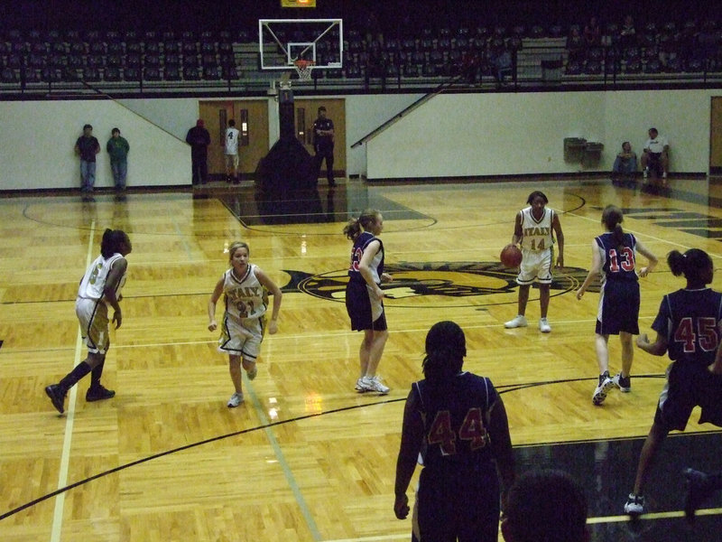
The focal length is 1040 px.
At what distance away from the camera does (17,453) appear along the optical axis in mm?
7605

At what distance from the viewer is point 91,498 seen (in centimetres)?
670

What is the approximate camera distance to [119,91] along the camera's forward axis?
29.7 meters

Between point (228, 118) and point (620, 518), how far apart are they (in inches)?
1003

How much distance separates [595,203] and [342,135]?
9834mm

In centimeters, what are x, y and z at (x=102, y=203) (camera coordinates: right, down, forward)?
(-616, -160, 2491)

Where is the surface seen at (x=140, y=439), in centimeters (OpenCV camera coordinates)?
(-166, 127, 787)

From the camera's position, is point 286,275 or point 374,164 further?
point 374,164

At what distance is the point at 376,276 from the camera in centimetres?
870

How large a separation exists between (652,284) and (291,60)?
668 inches

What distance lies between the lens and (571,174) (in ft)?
101

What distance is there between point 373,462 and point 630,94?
25.4 m

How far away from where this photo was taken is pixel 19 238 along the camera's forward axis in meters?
19.0

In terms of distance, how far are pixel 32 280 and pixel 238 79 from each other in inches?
679

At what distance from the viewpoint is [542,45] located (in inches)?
1291

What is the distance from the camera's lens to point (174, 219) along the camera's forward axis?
70.9ft

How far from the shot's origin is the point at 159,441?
7.83m

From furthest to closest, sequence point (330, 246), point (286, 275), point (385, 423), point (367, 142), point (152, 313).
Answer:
point (367, 142), point (330, 246), point (286, 275), point (152, 313), point (385, 423)

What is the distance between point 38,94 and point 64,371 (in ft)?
64.7

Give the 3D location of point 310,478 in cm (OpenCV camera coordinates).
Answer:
(-33, 138, 698)

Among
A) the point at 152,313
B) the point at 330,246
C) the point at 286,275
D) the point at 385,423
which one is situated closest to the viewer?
the point at 385,423

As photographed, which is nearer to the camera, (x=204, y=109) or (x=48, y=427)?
(x=48, y=427)
